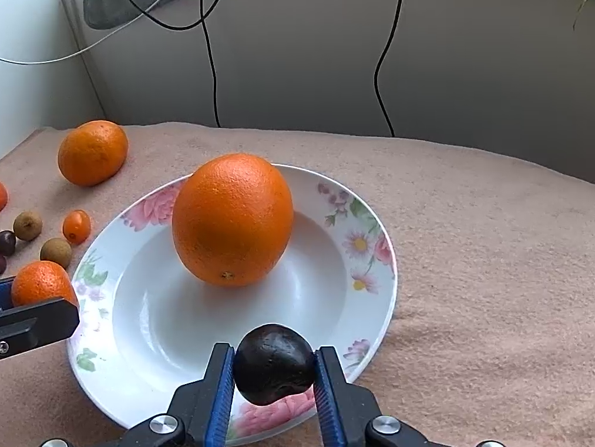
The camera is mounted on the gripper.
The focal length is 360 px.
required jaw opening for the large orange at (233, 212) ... 6 centimetres
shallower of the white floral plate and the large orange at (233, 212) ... The large orange
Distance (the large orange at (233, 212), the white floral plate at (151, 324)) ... 8 centimetres
